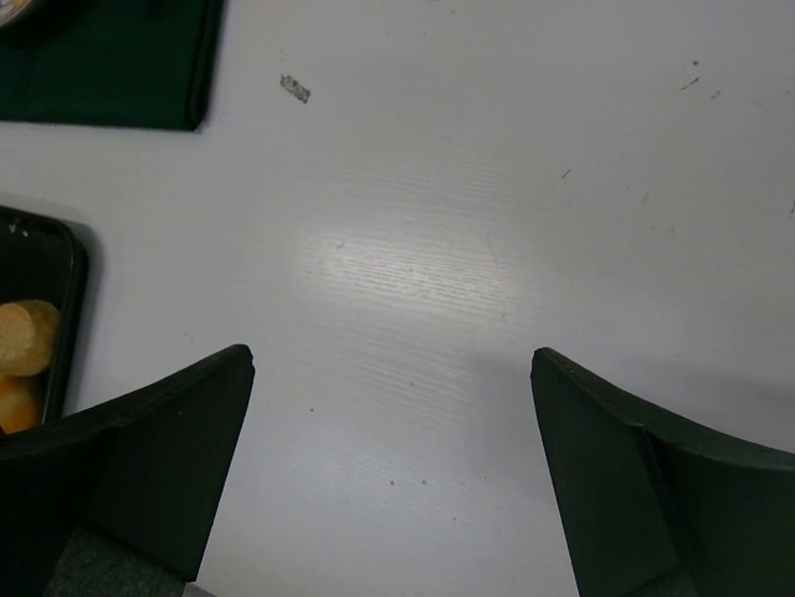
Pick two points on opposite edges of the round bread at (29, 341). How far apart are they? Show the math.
Real size ~ 6.2 cm
Edge pixels: (29, 301), (29, 376)
Apparent size = 376 - 301 = 75 px
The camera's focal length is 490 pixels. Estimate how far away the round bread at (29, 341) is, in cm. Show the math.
Depth = focal length * real size / apparent size = 490 * 6.2 / 75 = 40.5 cm
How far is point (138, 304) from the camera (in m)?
0.400
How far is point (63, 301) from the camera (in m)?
0.398
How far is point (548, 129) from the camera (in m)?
0.294
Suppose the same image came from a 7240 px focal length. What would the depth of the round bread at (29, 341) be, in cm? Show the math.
Depth = focal length * real size / apparent size = 7240 * 6.2 / 75 = 598.5 cm
